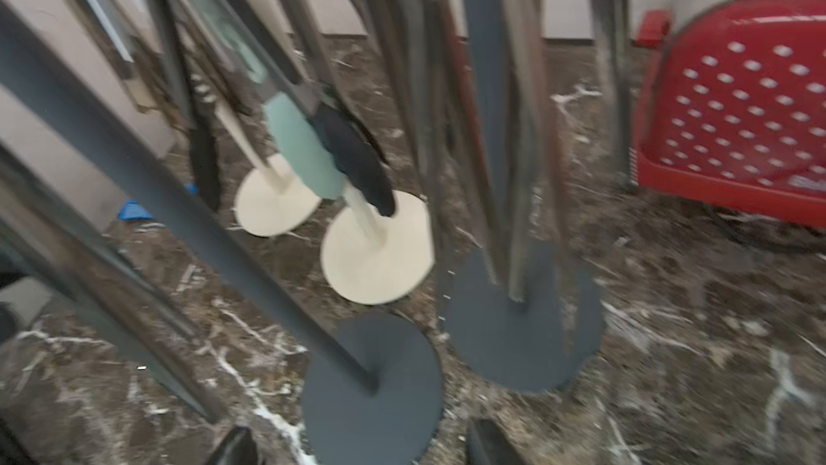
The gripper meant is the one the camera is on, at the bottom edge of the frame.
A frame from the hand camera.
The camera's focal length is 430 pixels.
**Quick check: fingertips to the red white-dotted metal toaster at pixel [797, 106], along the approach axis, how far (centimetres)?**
23.2cm.

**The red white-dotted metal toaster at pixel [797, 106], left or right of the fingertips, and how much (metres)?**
Right: 0.299m.

